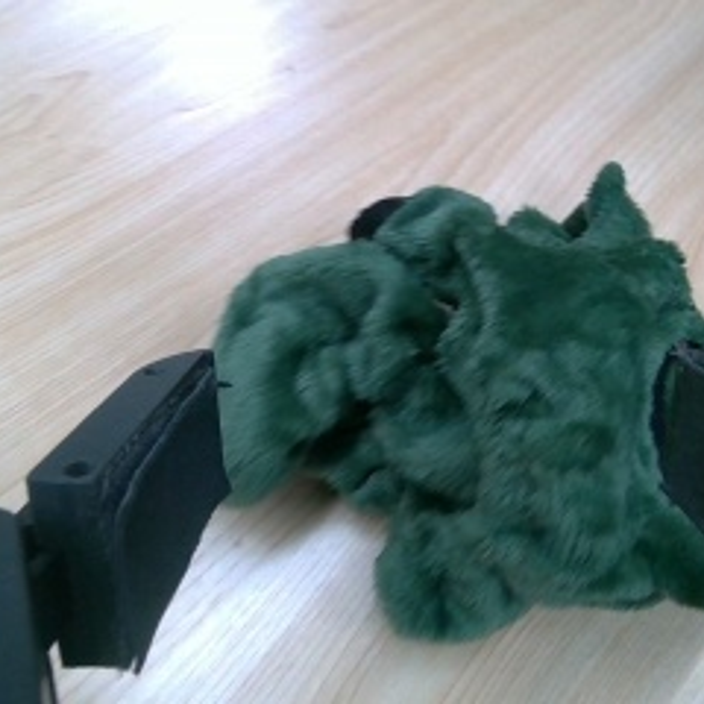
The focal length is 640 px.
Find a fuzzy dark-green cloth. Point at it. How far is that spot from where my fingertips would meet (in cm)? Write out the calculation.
Where the fingertips would meet: at (433, 394), depth ≈ 11.4 cm
Fuzzy dark-green cloth: at (441, 350), depth ≈ 16.4 cm
Ahead = object depth − fingertip depth = 16.4 − 11.4 = 5.0 cm
Right of the fingertips ≈ 0.6 cm
Down from the fingertips ≈ -0.8 cm
Total distance = √(ahead² + right² + down²) = √(5.0² + 0.6² + (-0.8)²) = 5.1 cm
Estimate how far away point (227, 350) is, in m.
0.18
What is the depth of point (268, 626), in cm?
19.3
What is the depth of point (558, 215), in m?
0.27
